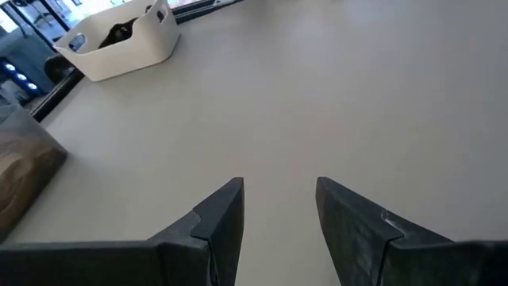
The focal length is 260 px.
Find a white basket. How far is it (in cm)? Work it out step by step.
Location: (145, 48)
Opposite edges: (68, 59), (174, 21)
Size in pixels = √((174 − 68)² + (59 − 21)²) = 113 px
True size ≈ 20.3 cm
Distance = focal length × true size / size in pixels = 260 × 20.3 / 113 = 46.7 cm
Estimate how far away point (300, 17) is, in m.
0.417
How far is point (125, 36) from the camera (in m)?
0.483
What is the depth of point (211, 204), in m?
0.079
